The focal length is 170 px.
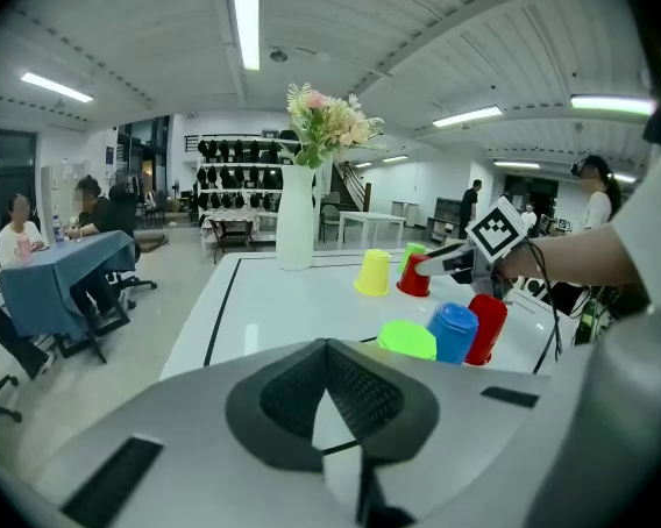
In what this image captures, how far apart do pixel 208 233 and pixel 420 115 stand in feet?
14.632

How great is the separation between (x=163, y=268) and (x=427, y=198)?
5.870 metres

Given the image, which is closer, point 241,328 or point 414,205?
point 241,328

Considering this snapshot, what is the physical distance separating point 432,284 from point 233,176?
3.157 metres

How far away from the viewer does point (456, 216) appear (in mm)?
3783

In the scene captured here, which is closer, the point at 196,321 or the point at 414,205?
the point at 196,321

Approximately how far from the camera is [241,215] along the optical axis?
218.4cm

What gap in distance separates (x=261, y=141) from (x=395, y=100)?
2.488m

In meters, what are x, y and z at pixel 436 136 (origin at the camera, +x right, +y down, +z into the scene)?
(2.657, -3.074, 3.340)

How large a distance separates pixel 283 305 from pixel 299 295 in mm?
40

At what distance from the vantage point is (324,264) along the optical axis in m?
0.459

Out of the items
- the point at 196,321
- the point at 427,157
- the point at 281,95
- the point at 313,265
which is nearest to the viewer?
the point at 196,321

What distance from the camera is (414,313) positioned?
288mm

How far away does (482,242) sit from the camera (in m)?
0.211

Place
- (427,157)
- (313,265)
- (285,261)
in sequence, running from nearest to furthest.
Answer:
1. (285,261)
2. (313,265)
3. (427,157)

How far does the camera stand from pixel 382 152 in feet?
15.045

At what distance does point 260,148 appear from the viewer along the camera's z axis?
2.488 meters

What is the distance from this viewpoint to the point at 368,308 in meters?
0.296

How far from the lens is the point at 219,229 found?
2386 millimetres

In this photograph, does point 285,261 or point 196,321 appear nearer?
point 196,321

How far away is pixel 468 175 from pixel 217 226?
17.816ft

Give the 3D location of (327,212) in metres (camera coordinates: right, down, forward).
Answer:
(-0.058, -1.107, 3.640)

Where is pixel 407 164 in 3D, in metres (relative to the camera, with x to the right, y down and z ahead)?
(2.303, -2.889, 4.492)
